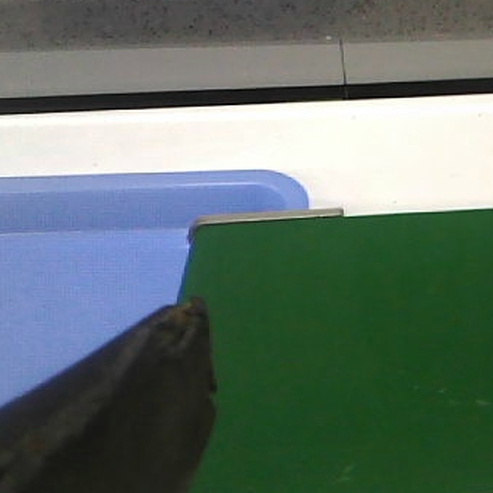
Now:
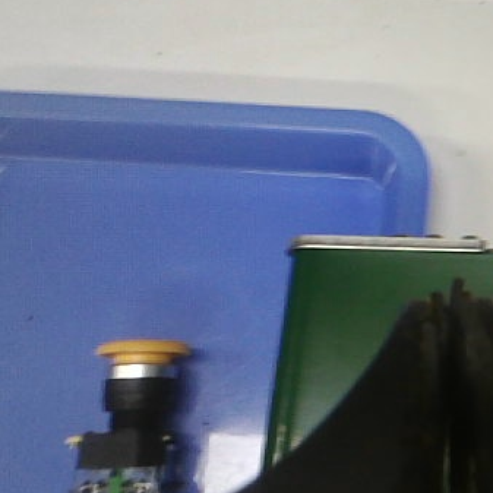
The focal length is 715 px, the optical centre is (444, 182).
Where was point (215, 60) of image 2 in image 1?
[140, 165]
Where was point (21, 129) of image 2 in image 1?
out of view
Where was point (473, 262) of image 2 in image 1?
[331, 227]
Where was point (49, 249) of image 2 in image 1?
out of view
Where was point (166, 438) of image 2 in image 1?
hidden
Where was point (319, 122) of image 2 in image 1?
[220, 179]
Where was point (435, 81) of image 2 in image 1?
[317, 165]
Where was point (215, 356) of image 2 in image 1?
hidden
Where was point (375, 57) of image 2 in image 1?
[270, 154]
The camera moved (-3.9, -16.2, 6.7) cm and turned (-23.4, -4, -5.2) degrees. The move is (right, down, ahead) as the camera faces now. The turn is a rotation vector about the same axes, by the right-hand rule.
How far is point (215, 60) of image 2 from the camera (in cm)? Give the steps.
Match in image 1: (140, 165)
Lens distortion: small
Without the rotation = (140, 165) rotated by (23.4, 4, 5.2) degrees = (186, -171)
Disparity in y = -171 - 60 = -231 px
Pixels from centre = -171 - 182 = -353 px
Depth = (focal length * move down - pixels from centre * move ahead) / disparity = (715 * (-16.2) - (-353) * 6.7) / (-231) = (-11583 - (-2365.1)) / (-231) = -9217.9 / (-231) = 39.9 cm
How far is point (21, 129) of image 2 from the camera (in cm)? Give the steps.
Match in image 1: out of view, so can't triangulate
Estimated depth ≈ 35.6 cm
